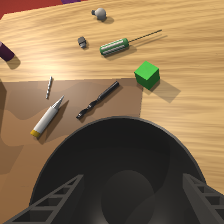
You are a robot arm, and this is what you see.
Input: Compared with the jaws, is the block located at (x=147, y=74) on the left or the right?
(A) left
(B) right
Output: B
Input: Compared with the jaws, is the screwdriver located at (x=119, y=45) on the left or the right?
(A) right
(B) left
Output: B
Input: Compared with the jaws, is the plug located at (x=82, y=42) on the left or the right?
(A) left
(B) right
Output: A
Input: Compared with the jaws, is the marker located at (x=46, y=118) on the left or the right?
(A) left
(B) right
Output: A
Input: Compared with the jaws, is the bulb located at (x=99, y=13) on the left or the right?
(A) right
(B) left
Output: B
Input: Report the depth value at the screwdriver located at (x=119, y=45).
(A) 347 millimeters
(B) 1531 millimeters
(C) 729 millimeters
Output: A
